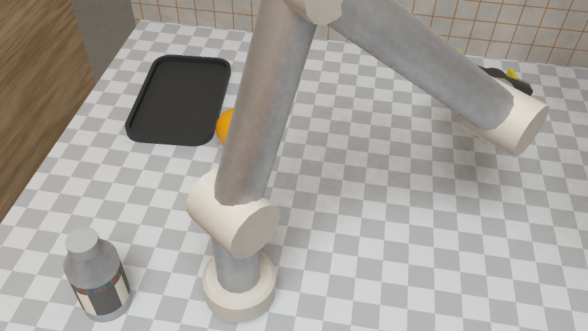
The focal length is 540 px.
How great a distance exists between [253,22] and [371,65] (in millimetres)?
222

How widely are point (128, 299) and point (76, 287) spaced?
2.65 inches

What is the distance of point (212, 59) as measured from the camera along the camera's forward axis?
88.7 centimetres

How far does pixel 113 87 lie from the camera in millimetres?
851

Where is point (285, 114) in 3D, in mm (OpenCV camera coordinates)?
(-7, -41, 437)

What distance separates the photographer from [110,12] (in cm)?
241.9

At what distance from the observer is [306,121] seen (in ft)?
2.64

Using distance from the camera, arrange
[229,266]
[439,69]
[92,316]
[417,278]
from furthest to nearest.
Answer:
[417,278] → [92,316] → [229,266] → [439,69]

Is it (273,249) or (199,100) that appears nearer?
(273,249)

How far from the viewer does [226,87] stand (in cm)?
84.5

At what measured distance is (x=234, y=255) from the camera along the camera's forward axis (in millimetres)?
481

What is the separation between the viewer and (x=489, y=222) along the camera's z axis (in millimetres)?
677

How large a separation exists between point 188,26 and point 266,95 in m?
0.61

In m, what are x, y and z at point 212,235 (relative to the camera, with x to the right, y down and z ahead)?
(-0.073, 0.062, 0.487)

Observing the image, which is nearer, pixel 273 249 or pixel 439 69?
pixel 439 69

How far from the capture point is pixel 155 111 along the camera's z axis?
807 millimetres

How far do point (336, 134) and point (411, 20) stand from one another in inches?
14.09
